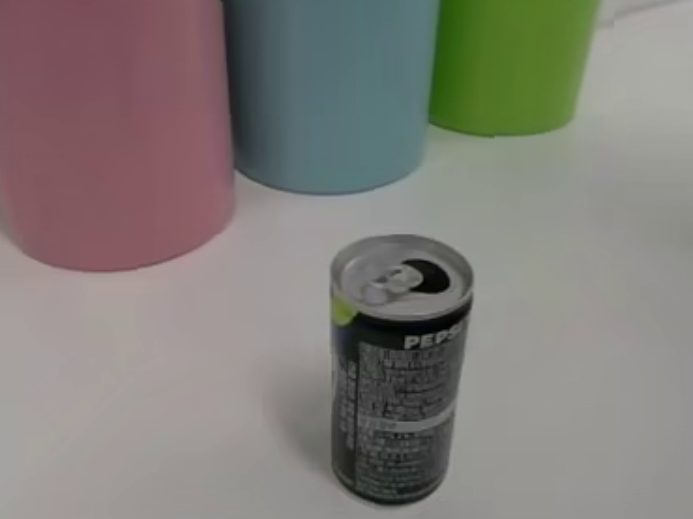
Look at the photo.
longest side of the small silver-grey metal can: 0.113 m.
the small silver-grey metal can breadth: 0.049 m.
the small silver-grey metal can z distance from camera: 0.264 m.
